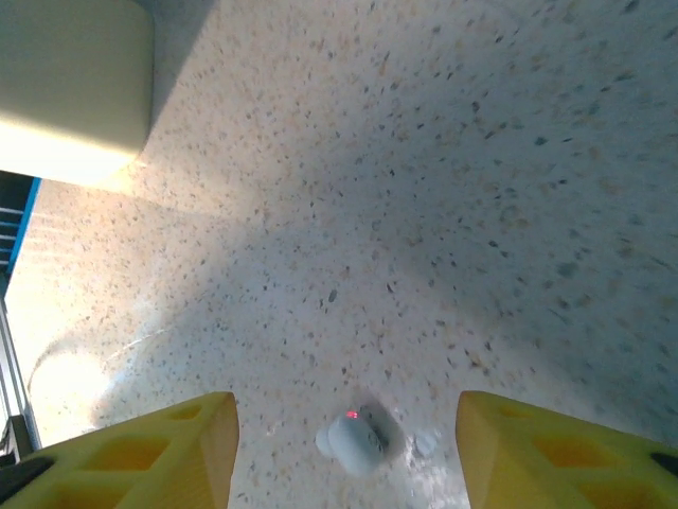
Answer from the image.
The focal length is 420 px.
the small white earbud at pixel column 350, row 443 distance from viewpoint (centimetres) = 14.1
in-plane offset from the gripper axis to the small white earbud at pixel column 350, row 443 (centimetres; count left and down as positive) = (-0.2, 4.7)
